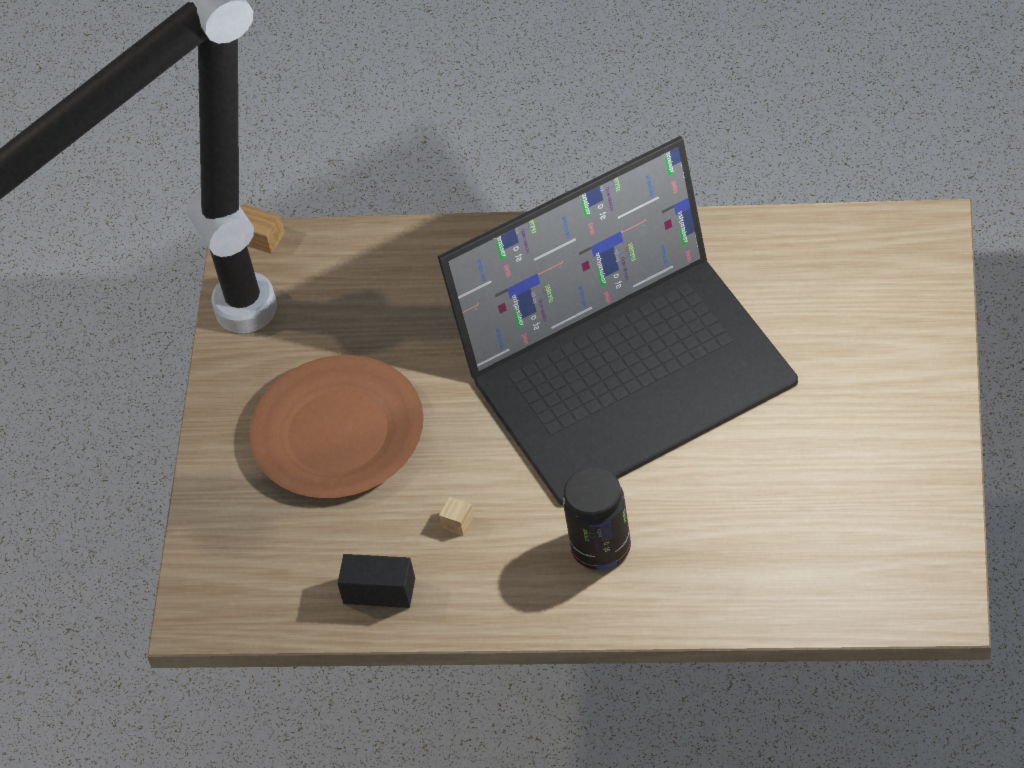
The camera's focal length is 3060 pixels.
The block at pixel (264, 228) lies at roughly 4.01 m from the camera.
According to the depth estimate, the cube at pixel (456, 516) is 3.71 m from the camera.
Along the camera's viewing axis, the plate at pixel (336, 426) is 3.84 m out.
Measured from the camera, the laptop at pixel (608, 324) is 3.88 m away.
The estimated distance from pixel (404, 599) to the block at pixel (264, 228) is 0.61 m.
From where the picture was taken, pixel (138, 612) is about 4.54 m away.
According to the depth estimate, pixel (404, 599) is 3.66 m from the camera.
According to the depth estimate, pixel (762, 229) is 3.96 m from the camera.
